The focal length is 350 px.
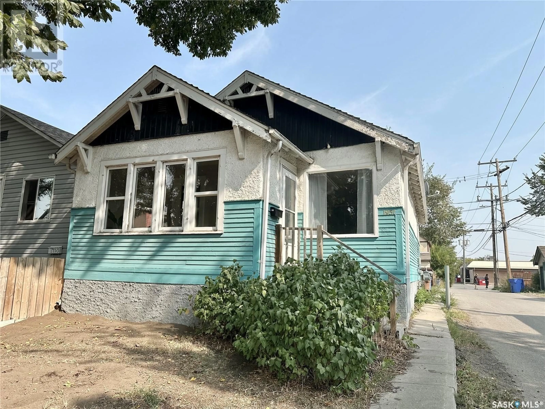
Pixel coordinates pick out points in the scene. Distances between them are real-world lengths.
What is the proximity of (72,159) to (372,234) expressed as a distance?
7.54 meters

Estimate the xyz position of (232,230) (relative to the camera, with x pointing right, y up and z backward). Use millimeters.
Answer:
(-809, -513, -7094)

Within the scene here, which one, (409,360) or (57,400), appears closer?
(57,400)

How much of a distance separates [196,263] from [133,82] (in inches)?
174

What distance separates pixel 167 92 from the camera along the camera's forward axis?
7.79m

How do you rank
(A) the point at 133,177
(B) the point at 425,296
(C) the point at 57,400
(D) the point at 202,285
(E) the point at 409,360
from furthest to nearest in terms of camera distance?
(B) the point at 425,296
(A) the point at 133,177
(D) the point at 202,285
(E) the point at 409,360
(C) the point at 57,400

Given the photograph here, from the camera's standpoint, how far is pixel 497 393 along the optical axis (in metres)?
4.84

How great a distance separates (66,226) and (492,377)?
11.0 metres

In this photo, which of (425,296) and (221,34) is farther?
(425,296)

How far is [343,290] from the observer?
15.3ft

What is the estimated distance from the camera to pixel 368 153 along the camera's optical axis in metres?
8.23

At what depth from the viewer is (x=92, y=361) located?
197 inches

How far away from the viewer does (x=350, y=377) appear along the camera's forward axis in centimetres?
408

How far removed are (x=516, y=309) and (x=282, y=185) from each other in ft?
43.6

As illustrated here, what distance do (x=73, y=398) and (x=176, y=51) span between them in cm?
719

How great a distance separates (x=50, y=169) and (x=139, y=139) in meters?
4.72

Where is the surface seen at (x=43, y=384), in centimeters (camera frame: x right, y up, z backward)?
(-274, -215, -423)

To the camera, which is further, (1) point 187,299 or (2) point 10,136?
(2) point 10,136

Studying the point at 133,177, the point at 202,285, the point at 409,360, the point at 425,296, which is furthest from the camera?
the point at 425,296

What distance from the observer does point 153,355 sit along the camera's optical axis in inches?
212

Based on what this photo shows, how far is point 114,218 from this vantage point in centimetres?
828

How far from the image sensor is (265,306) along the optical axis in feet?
15.0

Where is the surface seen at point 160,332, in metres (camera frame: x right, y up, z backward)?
(-2.09, -2.38, -6.61)
